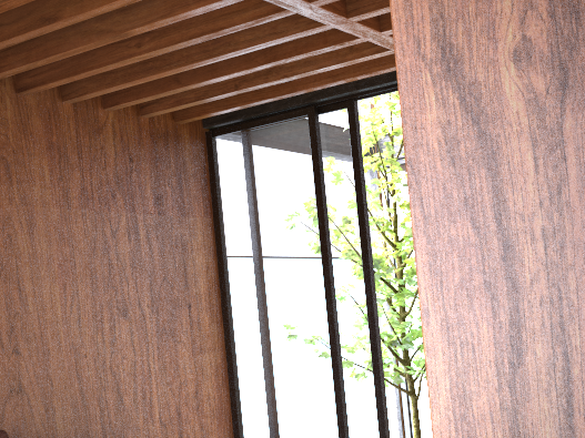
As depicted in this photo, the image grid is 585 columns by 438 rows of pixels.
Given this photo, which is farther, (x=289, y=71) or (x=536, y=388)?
(x=289, y=71)

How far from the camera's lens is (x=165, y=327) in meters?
5.35

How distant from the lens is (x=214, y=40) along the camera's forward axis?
445 centimetres

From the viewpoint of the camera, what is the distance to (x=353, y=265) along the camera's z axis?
5.36m

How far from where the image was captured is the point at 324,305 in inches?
212

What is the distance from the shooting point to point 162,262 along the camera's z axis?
17.7 ft

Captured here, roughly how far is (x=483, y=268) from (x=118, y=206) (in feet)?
14.8

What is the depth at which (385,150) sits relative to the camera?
20.3 ft

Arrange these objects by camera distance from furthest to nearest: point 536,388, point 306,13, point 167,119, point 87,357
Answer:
point 167,119 → point 87,357 → point 306,13 → point 536,388

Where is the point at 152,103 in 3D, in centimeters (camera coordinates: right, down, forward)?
(-75, -62, 540)

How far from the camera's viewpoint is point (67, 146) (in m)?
4.96

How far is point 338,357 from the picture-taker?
5312 millimetres

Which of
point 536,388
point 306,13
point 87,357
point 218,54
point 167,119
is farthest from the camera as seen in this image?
point 167,119

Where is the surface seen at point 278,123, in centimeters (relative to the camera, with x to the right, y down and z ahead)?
(-8, -53, 562)

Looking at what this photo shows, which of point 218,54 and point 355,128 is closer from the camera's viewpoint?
point 218,54

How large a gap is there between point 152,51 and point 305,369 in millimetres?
2053

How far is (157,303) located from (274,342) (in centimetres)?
72

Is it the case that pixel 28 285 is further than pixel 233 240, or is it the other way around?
pixel 233 240

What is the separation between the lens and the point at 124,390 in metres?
5.02

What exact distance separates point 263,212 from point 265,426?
1229mm

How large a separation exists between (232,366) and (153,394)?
0.65m

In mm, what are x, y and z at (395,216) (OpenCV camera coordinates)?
(666, -13, 6356)

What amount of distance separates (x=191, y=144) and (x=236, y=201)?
418 millimetres
